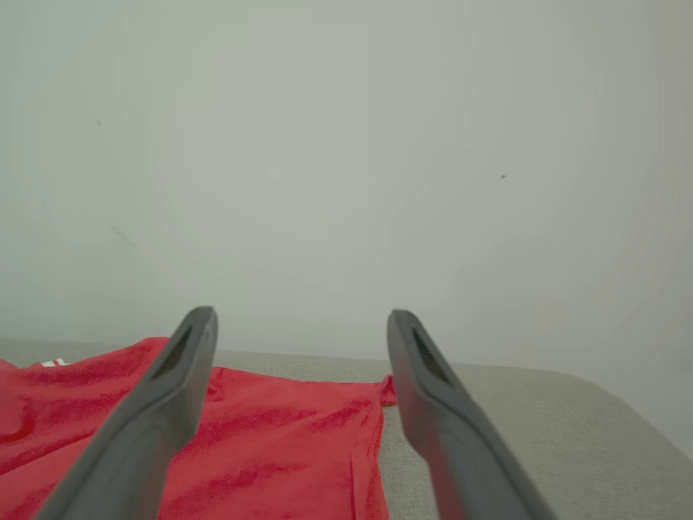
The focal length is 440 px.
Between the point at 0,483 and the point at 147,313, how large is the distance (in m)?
0.435

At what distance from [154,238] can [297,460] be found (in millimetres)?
445

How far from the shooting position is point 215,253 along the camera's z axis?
2.065ft

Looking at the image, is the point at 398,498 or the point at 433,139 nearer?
the point at 398,498

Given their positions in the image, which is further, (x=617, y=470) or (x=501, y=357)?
(x=501, y=357)

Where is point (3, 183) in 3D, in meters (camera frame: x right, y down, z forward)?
(-0.494, -0.112, 0.595)

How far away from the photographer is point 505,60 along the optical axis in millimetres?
585

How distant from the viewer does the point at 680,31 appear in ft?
1.912

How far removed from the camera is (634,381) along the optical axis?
0.696m

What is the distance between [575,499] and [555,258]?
408mm

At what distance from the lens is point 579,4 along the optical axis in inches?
22.56

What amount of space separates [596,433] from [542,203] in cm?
33.6

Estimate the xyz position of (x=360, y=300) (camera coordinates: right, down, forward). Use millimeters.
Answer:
(20, 61, 653)

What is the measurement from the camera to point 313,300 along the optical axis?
0.651m

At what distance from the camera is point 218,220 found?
2.032 ft

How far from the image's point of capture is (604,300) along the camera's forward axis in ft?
2.174

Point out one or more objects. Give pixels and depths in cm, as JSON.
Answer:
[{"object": "garment", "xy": [273, 473], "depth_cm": 27.9}]

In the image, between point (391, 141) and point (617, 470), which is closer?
point (617, 470)
